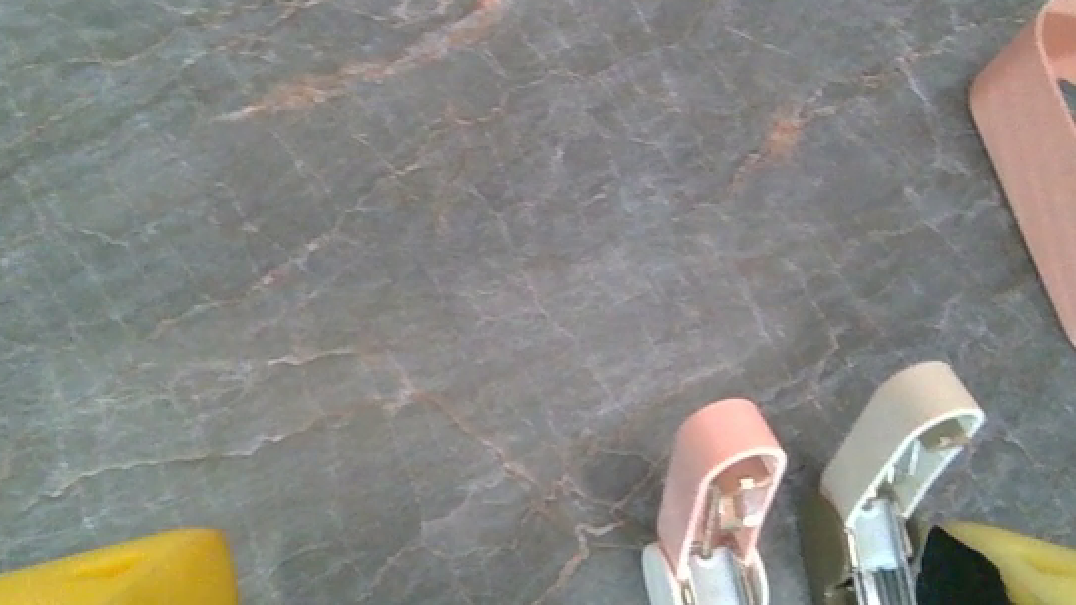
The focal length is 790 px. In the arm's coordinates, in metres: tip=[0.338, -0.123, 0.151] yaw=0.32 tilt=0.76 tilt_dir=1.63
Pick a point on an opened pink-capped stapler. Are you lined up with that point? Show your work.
Opened pink-capped stapler: pixel (723, 484)
Going straight down, the gripper lands at: (465, 529)
Gap right in the picture ≈ 0.052 m
Gap up in the picture ≈ 0.011 m
Picture right, in the arm's axes = (cos(yaw), sin(yaw)) = (cos(0.32), sin(0.32)) = (0.949, 0.315)
Picture up, in the arm's axes = (-sin(yaw), cos(yaw)) = (-0.315, 0.949)
Move = gap right × picture right + gap up × picture up = 0.052 × (0.949, 0.315) + 0.011 × (-0.315, 0.949) = (0.046, 0.027) m
Goal = tip + move = (0.338, -0.123) + (0.046, 0.027) = (0.384, -0.096) m
Length of the move = √(0.046² + 0.027²) = 0.053 m
Lined up (within 0.02 m)? 0.053 ≥ 0.02, so no
